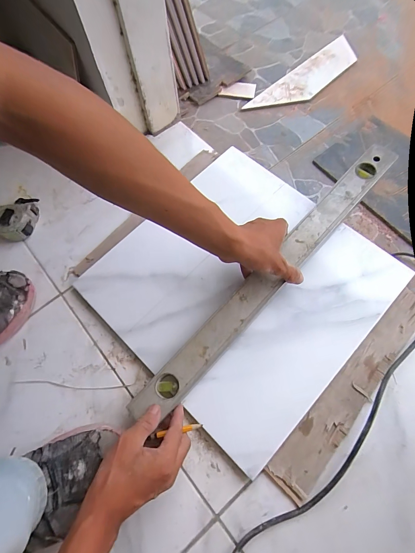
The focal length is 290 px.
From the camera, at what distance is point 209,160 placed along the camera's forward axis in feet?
1.891

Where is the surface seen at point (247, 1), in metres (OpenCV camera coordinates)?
(0.115, -0.797, 0.847)

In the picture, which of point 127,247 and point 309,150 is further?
point 309,150

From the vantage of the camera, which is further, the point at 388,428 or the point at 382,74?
the point at 382,74

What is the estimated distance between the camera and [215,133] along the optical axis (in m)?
0.702

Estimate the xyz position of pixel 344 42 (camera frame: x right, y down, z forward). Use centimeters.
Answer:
(36.2, -62.0, 77.5)

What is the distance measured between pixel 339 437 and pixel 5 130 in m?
0.499

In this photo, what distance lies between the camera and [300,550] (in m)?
0.362

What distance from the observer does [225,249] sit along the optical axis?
0.361 meters

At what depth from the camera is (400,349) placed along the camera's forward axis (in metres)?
0.434

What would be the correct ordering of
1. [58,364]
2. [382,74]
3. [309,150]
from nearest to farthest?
[58,364] < [309,150] < [382,74]

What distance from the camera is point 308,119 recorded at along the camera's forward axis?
720mm

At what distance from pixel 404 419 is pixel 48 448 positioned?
48.0 cm

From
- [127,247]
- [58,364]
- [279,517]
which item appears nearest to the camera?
[279,517]

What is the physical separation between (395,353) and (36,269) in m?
0.599

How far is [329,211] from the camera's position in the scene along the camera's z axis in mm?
475

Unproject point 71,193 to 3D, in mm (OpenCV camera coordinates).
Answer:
(-264, -161, 568)

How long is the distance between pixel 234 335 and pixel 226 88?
2.122 feet

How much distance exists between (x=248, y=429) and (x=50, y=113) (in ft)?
1.372

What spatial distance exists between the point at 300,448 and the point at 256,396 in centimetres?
8.6

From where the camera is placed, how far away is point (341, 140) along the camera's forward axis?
0.681m

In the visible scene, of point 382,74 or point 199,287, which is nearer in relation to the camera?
point 199,287

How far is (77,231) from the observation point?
0.537 m
